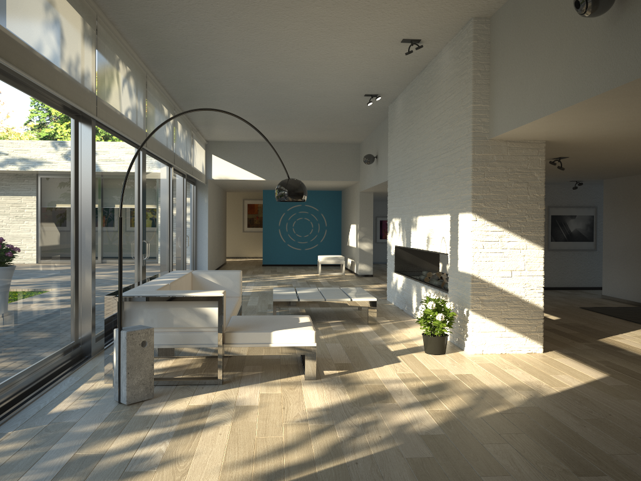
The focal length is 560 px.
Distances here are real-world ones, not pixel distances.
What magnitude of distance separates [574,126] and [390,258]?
4442 millimetres

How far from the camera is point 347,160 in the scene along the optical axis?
41.6 ft

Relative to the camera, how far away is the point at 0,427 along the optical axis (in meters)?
3.16

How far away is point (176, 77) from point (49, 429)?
16.6 ft

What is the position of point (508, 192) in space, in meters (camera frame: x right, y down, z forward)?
(1.71, -0.37, 5.06)

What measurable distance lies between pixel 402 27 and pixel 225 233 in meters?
12.4

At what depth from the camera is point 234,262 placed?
17501 mm

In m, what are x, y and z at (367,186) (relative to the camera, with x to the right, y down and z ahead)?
(0.98, -0.98, 11.69)

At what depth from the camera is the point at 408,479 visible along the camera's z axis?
254cm

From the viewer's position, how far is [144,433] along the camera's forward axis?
121 inches

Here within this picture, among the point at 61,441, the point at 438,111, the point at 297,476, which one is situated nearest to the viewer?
the point at 297,476

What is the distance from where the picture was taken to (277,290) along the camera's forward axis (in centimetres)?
729

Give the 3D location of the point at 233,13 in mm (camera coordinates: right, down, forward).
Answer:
(-780, -1962, 4956)

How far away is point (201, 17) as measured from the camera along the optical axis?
16.6 feet

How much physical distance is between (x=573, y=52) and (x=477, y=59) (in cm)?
147

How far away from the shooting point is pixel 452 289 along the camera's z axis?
18.2 ft

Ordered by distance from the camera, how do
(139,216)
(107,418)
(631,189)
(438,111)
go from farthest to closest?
(631,189) > (139,216) > (438,111) > (107,418)

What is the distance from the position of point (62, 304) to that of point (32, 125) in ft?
4.79

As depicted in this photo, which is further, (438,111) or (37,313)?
(438,111)

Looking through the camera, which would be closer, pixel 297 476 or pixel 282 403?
pixel 297 476

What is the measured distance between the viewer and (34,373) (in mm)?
3911

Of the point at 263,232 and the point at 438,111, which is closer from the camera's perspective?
the point at 438,111

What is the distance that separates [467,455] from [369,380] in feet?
4.62
